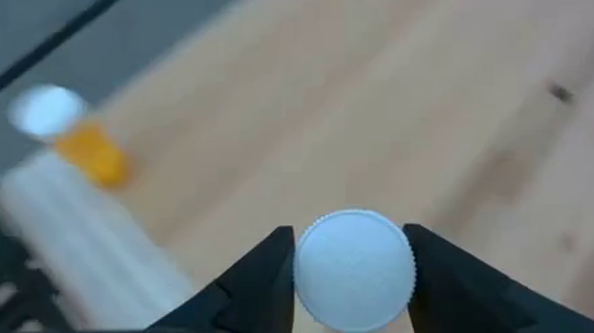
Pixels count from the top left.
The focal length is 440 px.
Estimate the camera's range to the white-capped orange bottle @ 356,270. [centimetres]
About 9.0 cm
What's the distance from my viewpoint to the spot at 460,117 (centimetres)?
About 24.4 cm
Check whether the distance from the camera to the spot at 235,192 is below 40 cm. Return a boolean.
True
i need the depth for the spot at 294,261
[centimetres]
About 9.2 cm
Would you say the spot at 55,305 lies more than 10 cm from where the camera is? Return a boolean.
True
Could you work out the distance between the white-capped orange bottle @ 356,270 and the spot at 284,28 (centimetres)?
About 22.8 cm
